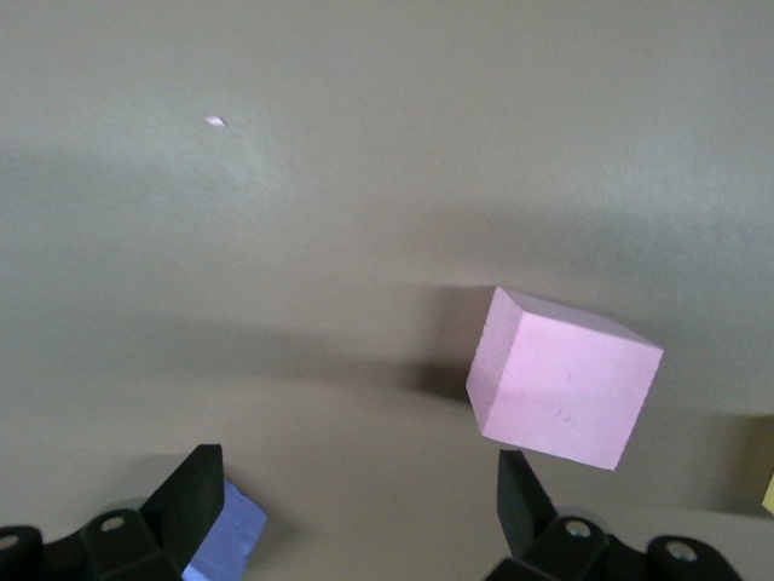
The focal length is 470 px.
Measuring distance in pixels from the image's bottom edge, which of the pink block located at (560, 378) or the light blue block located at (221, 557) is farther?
the pink block
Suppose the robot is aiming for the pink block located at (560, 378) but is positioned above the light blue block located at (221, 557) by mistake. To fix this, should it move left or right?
right
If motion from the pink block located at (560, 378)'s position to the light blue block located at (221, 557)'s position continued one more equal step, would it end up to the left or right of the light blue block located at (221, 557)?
left
